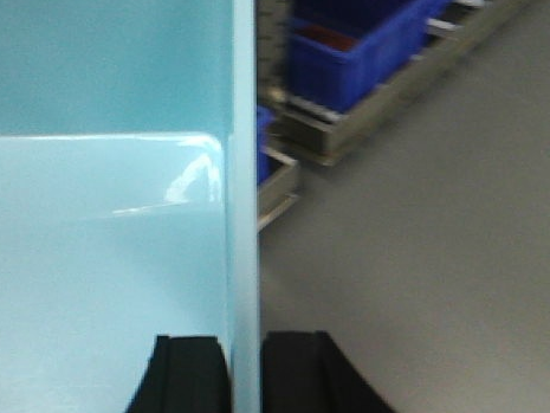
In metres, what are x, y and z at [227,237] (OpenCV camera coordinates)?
(-0.012, 0.008, 0.153)

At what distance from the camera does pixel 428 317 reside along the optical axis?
1256 mm

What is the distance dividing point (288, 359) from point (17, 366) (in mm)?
112

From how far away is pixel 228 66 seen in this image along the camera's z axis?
6.62 inches

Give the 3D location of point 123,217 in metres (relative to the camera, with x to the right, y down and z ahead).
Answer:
(-0.053, 0.004, 0.202)

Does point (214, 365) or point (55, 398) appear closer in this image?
point (214, 365)

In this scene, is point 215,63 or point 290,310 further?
point 290,310

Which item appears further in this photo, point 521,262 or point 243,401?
point 521,262

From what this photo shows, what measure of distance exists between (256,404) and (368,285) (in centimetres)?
122.9

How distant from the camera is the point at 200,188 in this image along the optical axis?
0.241m

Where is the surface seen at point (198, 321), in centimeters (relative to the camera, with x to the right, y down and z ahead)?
(-2.7, 4.1, 20.5)

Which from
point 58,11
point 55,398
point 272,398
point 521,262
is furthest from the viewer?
point 521,262

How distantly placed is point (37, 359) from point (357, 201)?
4.239 ft

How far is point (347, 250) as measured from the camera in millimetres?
1346

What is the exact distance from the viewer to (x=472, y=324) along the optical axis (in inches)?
49.15

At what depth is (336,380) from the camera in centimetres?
9.4

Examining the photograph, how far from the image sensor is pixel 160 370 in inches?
3.90

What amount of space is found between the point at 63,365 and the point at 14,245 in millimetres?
45

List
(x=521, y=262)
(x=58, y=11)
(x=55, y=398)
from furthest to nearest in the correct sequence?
(x=521, y=262) → (x=58, y=11) → (x=55, y=398)

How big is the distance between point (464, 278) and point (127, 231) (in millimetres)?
1223

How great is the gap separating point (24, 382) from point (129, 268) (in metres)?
0.047

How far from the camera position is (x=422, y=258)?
1320 millimetres

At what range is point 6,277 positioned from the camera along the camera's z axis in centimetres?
18.7
